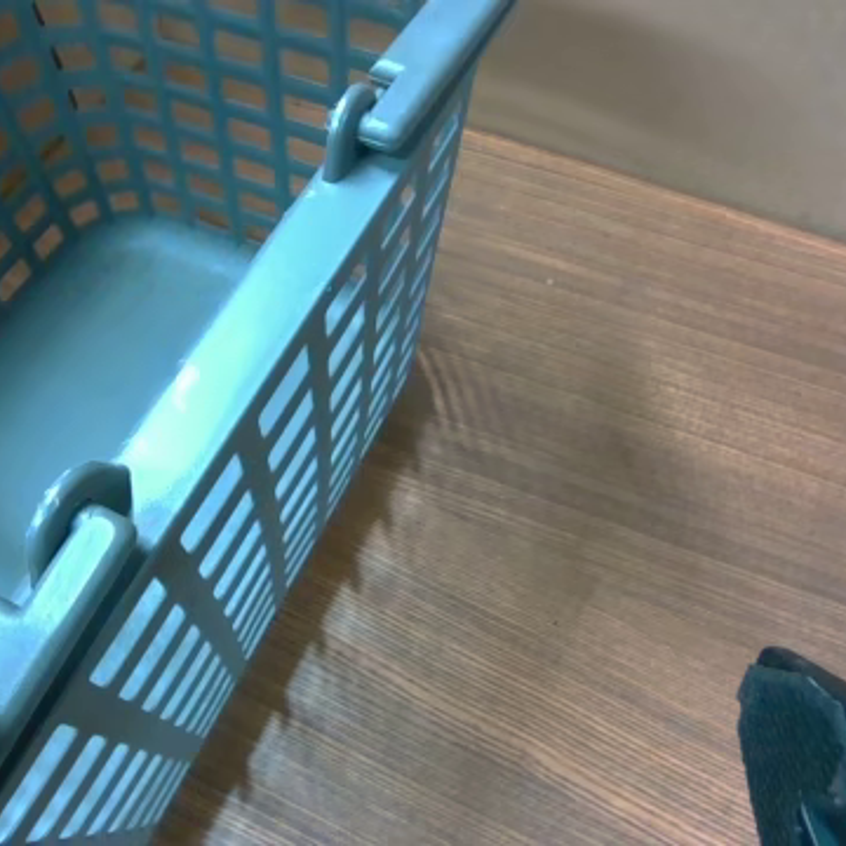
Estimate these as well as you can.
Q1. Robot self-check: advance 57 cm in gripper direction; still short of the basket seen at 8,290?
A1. No

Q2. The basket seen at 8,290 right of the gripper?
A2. No

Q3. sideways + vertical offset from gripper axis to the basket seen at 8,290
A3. 20.6 cm to the left, then 5.5 cm down

